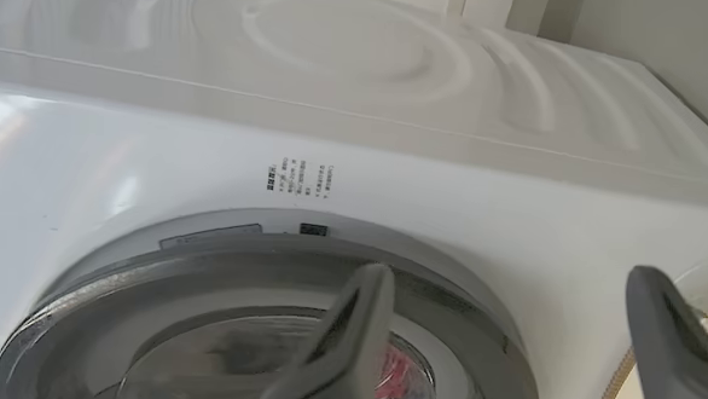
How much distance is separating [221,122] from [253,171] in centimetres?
4.2

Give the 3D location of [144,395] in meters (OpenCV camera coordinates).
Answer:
(-0.170, 0.164, 0.546)

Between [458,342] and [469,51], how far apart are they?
29.9cm

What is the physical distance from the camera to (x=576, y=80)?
0.596 meters

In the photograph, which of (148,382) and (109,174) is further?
(148,382)

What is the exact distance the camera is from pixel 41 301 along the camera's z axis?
47.9 cm

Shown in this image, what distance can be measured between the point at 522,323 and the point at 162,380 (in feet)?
1.017

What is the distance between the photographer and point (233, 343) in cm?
51.5

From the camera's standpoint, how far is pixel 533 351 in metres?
0.552

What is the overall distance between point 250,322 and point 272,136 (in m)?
0.153

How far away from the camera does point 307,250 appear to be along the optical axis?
43.8cm

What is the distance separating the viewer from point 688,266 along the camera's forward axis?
48.4 centimetres

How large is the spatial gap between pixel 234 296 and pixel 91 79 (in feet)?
0.580

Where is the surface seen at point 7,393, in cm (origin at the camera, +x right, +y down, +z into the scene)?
(-25.2, 14.4, 50.3)

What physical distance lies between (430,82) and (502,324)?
21.8 cm

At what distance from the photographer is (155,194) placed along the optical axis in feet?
1.536

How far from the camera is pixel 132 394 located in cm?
54.1

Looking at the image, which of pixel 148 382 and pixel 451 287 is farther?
pixel 148 382

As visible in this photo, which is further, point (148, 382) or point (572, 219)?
point (148, 382)

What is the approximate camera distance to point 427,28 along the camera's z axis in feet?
2.104

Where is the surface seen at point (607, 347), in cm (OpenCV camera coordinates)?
(24.4, 14.6, 54.5)
